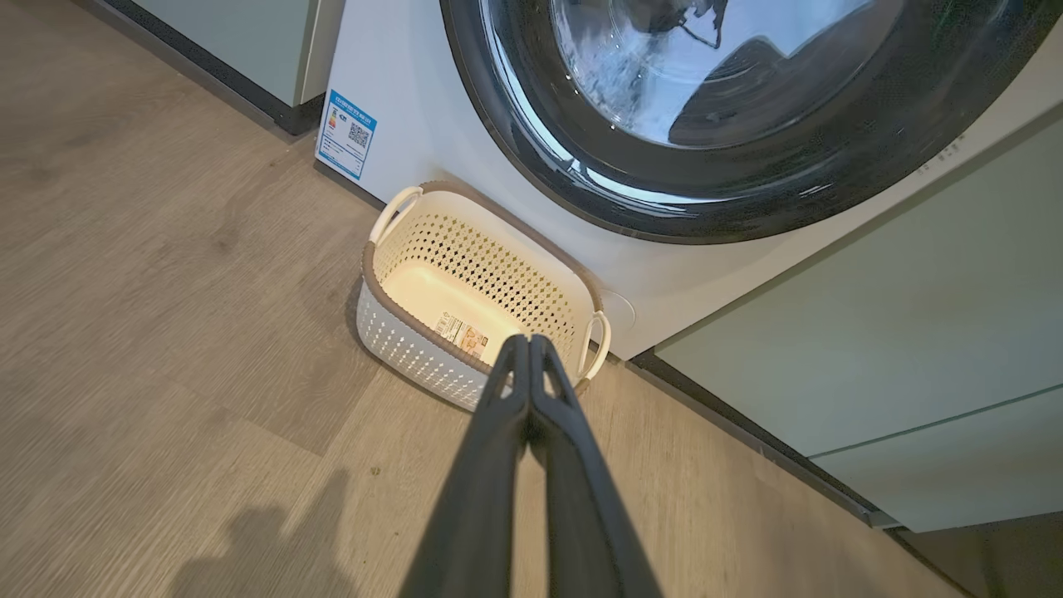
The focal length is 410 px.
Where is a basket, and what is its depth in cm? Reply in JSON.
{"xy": [470, 281], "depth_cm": 62.5}
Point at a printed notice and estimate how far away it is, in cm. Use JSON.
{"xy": [349, 127], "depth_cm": 53.9}
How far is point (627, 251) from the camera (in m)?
0.542
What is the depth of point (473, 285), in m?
0.628
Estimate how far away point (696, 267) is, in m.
0.529
